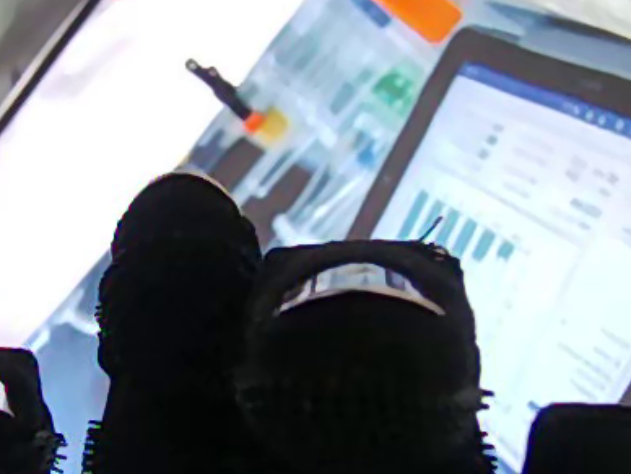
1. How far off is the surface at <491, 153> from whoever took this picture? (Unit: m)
The surface at <491, 153> sits about 0.896 metres away.
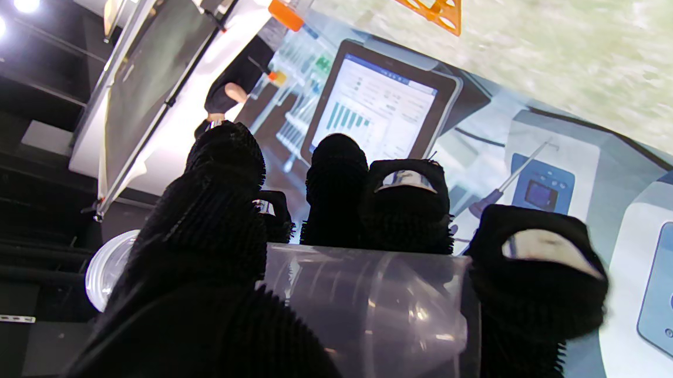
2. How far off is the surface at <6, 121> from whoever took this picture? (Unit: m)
The surface at <6, 121> sits about 3.236 metres away.
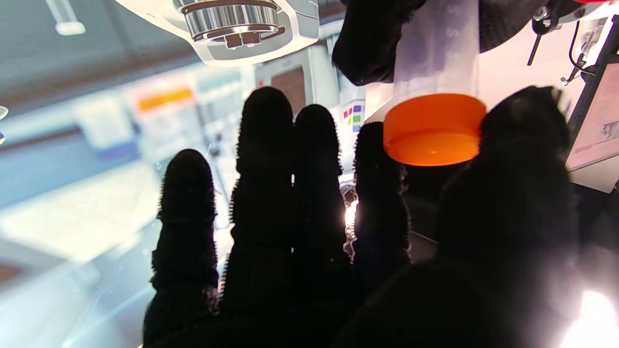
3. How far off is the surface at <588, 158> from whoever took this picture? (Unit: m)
The surface at <588, 158> sits about 0.689 metres away.
